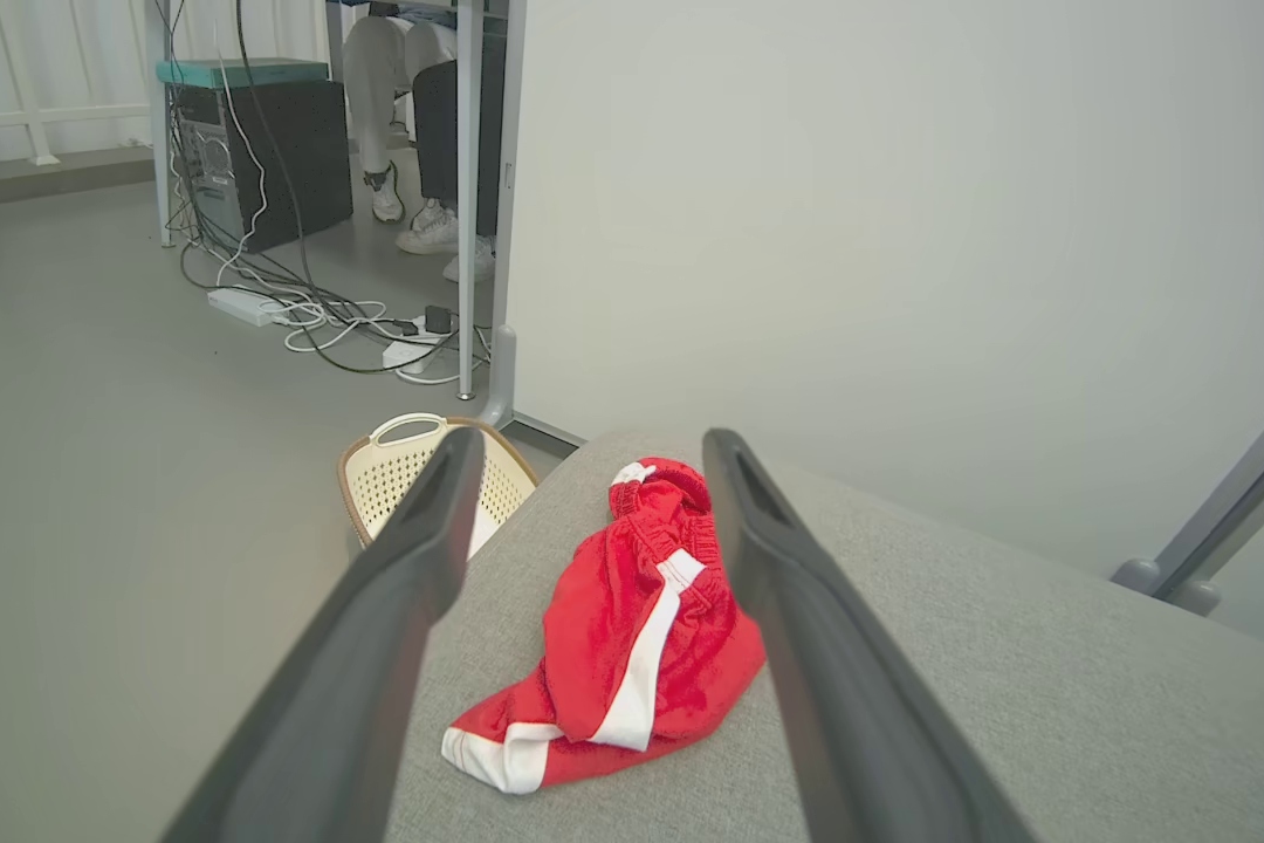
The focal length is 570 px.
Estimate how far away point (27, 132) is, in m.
2.20
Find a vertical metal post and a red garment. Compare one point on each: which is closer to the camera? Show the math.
Vertical metal post: pixel (31, 118), depth ~ 216.3 cm
Red garment: pixel (650, 665), depth ~ 29.2 cm
Comparison: 29.2 < 216.3
Closer to the camera: red garment
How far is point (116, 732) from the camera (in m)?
0.66
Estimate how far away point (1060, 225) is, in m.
0.60
